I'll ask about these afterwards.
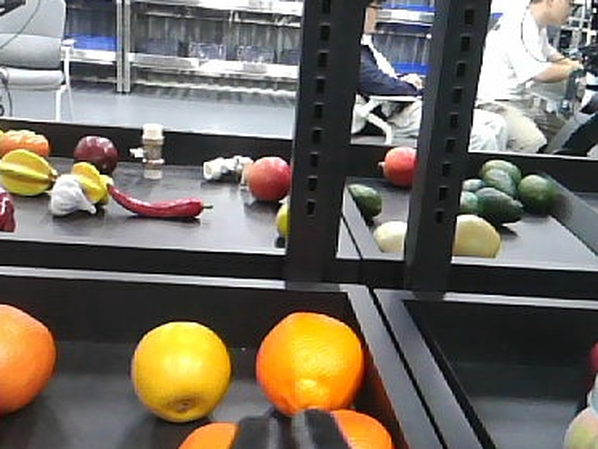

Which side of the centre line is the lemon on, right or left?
Left
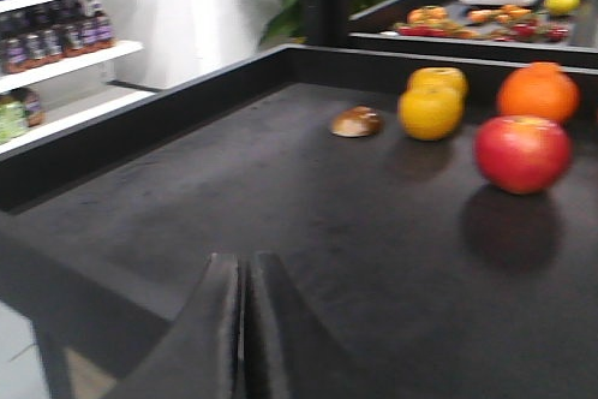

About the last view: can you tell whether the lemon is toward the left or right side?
Right
